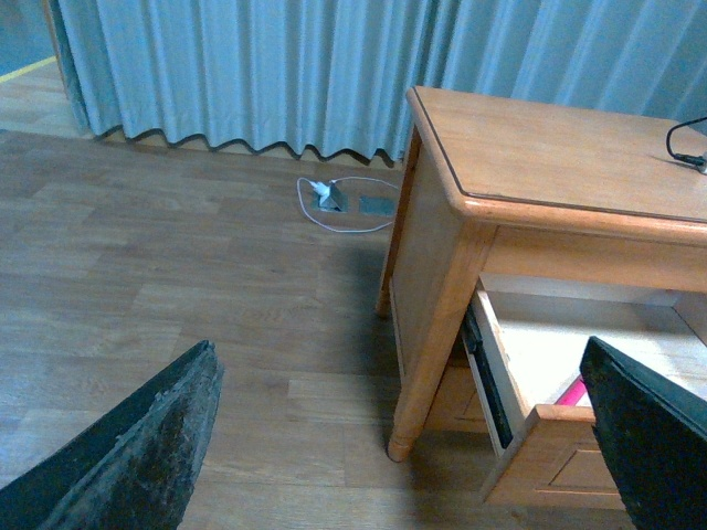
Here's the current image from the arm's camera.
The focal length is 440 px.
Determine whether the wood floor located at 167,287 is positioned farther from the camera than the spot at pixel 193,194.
nope

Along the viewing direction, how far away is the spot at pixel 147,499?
0.072 meters

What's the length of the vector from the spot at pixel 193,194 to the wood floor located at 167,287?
0.466 meters

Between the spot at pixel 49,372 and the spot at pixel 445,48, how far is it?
1.530 meters

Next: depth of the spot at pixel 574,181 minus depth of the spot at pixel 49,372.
-0.326 meters

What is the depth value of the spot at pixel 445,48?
1.564 meters

